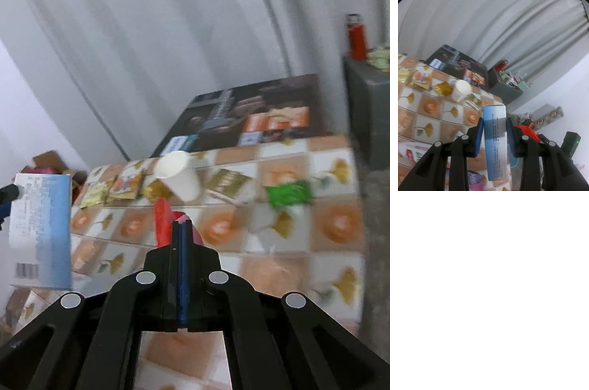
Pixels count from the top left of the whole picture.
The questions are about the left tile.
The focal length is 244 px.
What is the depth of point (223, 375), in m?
0.203
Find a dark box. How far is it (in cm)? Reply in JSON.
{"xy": [249, 116], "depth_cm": 71.8}
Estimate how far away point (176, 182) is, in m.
0.446
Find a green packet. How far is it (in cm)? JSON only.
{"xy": [289, 195], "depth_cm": 36.3}
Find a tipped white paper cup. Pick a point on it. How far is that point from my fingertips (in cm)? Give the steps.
Where the fingertips would meet: at (186, 237), depth ≈ 12.9 cm
Tipped white paper cup: at (182, 175), depth ≈ 44.2 cm
Ahead = object depth − fingertip depth = 44.2 − 12.9 = 31.3 cm
Right of the fingertips ≈ -0.4 cm
Down from the fingertips ≈ -2.7 cm
Total distance = √(ahead² + right² + down²) = √(31.3² + (-0.4)² + (-2.7)²) = 31.4 cm
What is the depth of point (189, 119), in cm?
87.8
